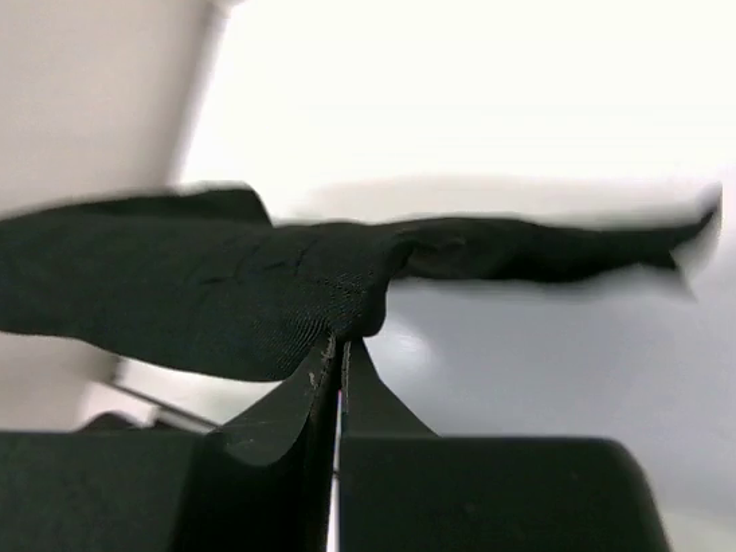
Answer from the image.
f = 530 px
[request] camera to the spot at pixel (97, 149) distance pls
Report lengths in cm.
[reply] 84.7 cm
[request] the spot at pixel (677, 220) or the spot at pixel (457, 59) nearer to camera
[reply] the spot at pixel (677, 220)
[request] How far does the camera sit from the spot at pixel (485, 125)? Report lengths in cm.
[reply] 57.8 cm
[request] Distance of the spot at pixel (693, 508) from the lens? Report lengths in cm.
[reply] 38.9 cm
